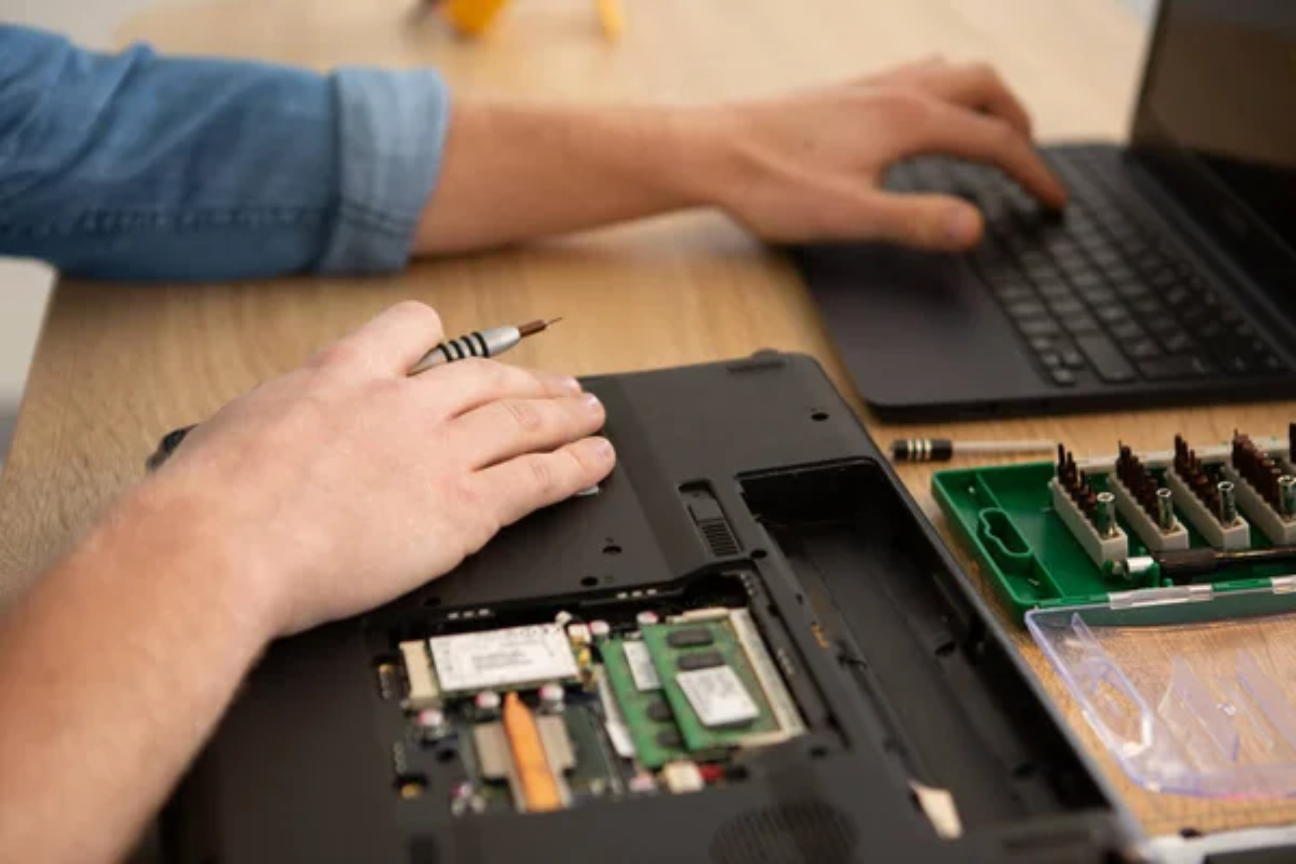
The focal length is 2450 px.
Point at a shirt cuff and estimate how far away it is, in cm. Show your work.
Pixel: (383, 165)
Opposite edges: (363, 273), (402, 72)
Span in the image = √((402 - 363)² + (273 - 72)²) = 205 px
Actual span ≈ 9.4 cm
Distance = focal length × actual span / span in the image = 2450 × 9.4 / 205 = 112.3 cm
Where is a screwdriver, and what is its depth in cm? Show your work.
Pixel: (426, 361)
Opposite edges: (150, 456), (560, 318)
Span in the image = √((560 - 150)² + (456 - 318)²) = 433 px
Actual span ≈ 17.3 cm
Distance = focal length × actual span / span in the image = 2450 × 17.3 / 433 = 97.9 cm
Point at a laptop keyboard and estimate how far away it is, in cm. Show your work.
Pixel: (1096, 284)
Opposite edges: (897, 167), (1281, 370)
Span in the image = √((1281 - 897)² + (370 - 167)²) = 434 px
Actual span ≈ 19.3 cm
Distance = focal length × actual span / span in the image = 2450 × 19.3 / 434 = 109.0 cm
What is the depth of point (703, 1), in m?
1.478
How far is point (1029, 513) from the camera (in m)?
0.941
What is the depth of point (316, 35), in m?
1.414
